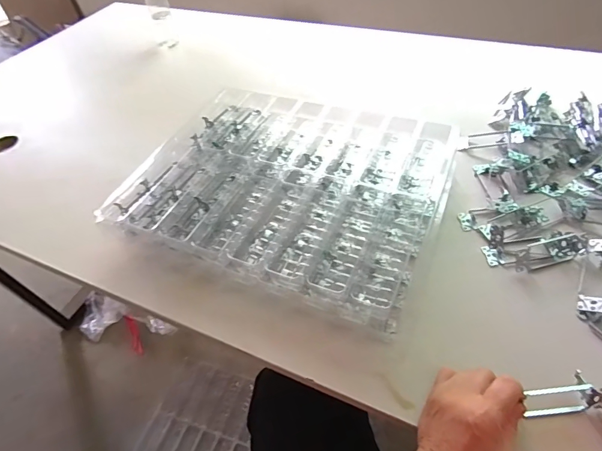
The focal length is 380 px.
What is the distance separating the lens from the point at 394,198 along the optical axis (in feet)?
1.68

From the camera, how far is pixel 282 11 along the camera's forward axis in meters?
1.64

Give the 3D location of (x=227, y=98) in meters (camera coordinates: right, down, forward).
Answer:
(-0.132, -0.231, 0.697)

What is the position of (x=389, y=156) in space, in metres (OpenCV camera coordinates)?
(0.141, -0.108, 0.587)

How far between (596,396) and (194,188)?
1.807ft

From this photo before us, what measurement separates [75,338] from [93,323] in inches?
2.77

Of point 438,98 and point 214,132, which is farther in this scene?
point 438,98

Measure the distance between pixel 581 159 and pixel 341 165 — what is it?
390 millimetres

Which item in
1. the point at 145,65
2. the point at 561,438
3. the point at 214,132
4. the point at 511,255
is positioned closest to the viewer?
the point at 561,438

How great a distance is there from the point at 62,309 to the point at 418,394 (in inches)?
50.74

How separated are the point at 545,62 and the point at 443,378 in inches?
27.44

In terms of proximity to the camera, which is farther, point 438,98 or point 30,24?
point 30,24

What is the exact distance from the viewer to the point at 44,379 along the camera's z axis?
1362mm

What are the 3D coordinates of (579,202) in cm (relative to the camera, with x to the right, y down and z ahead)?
(40.1, -3.3, 52.0)

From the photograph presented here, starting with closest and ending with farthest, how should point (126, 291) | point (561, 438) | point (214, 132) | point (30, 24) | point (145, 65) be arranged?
point (561, 438), point (126, 291), point (214, 132), point (145, 65), point (30, 24)

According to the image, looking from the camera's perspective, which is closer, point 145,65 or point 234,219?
point 234,219

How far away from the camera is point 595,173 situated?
562 millimetres

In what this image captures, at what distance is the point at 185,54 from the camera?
3.464 ft

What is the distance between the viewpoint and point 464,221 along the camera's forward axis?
55.4 cm

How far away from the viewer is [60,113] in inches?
36.15

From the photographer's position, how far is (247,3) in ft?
5.39

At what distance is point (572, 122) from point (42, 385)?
1.71 metres

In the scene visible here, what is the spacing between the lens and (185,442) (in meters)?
1.06
